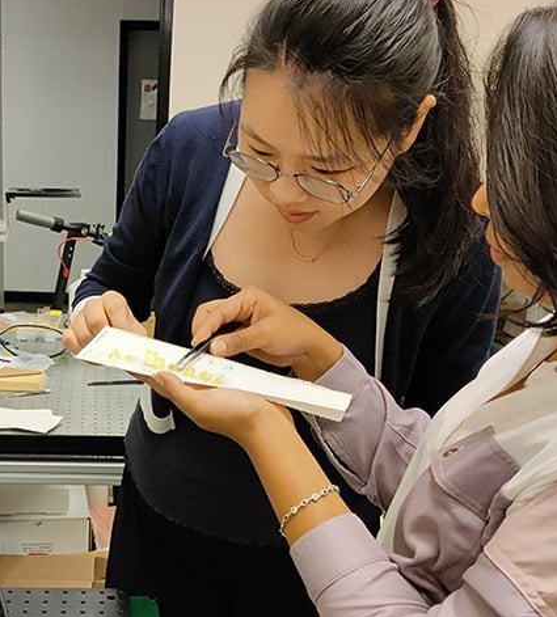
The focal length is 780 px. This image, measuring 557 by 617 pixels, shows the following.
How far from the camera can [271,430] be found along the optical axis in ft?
2.59

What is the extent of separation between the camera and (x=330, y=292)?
1.03 m

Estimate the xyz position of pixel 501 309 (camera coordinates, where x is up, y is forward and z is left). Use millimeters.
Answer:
(-2, 1018, -292)

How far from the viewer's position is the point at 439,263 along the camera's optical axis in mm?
984

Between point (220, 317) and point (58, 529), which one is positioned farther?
point (58, 529)

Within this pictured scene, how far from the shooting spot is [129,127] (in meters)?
5.15

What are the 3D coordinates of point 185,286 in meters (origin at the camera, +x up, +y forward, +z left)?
(0.03, 1.06, 0.12)

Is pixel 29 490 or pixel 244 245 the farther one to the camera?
pixel 29 490

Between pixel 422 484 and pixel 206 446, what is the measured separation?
1.39 ft

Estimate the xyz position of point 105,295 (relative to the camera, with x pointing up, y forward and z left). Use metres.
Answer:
(0.02, 1.13, 0.25)

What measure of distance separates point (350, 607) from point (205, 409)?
0.28 meters

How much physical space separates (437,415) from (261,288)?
1.06 ft

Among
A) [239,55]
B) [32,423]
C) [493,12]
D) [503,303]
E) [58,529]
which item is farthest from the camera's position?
[493,12]

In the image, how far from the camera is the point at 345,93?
0.83 meters

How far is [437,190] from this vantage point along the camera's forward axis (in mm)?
999

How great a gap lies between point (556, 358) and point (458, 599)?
0.27 metres

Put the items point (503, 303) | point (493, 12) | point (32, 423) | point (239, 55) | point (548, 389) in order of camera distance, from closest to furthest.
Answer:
point (548, 389) → point (239, 55) → point (503, 303) → point (32, 423) → point (493, 12)

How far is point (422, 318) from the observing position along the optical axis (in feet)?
3.37

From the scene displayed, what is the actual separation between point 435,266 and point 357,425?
0.23 meters

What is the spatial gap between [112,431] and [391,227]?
812 millimetres

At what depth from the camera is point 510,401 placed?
0.68 meters

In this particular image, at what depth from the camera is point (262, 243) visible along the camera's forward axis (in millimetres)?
1061
